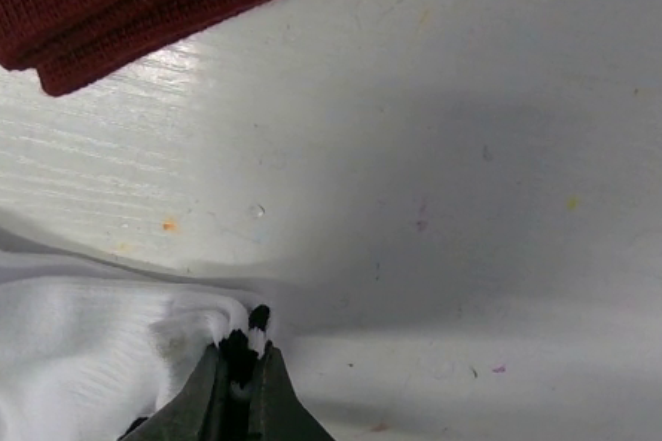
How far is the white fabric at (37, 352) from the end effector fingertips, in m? 0.058 metres
